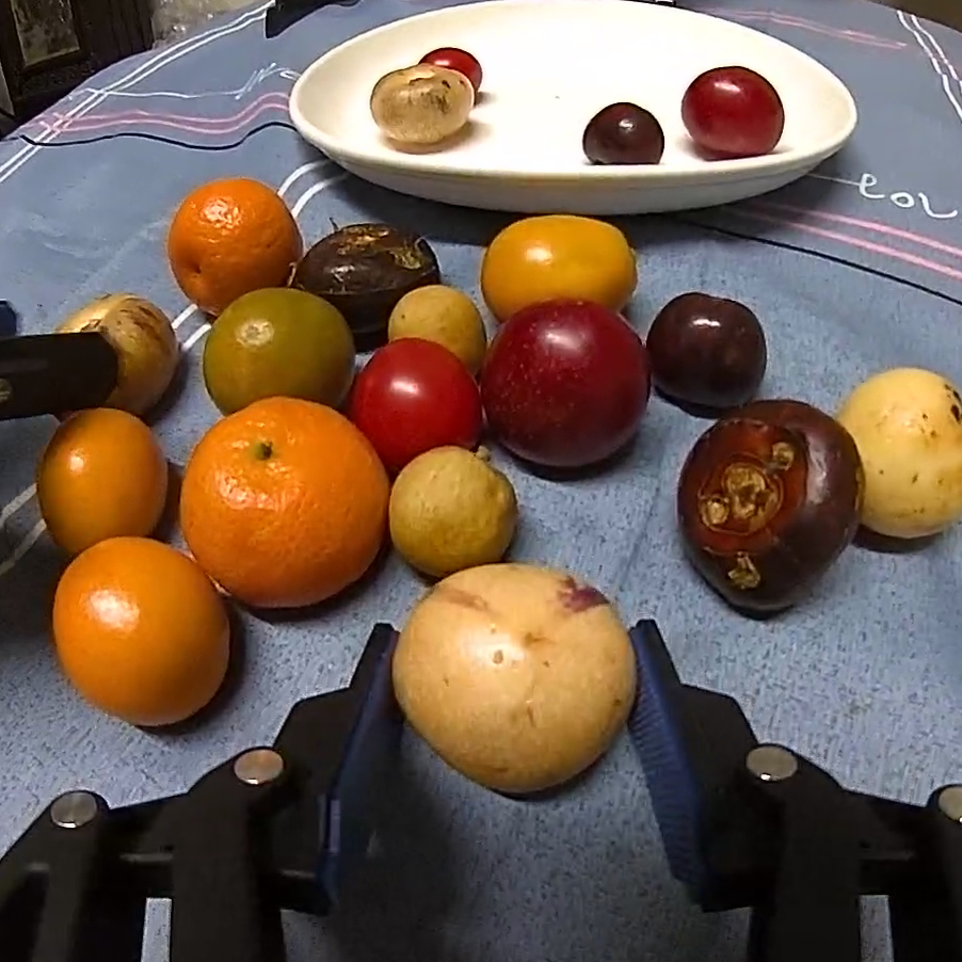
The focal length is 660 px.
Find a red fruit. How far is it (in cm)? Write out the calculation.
Pixel: (565, 378)
Endpoints: (481, 383), (650, 383)
Apparent size = 650 - 481 = 169 px
Physical size: about 3.7 cm
Distance from the camera = focal length * physical size / apparent size = 660 * 3.7 / 169 = 14.4 cm
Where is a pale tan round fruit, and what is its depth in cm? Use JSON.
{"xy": [512, 667], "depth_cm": 9.5}
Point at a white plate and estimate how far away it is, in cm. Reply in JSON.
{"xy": [554, 55], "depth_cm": 31.9}
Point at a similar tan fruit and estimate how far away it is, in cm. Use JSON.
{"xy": [441, 316], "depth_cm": 16.2}
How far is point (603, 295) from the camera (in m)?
0.16
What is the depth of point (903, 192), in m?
0.23
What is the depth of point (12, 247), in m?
0.25
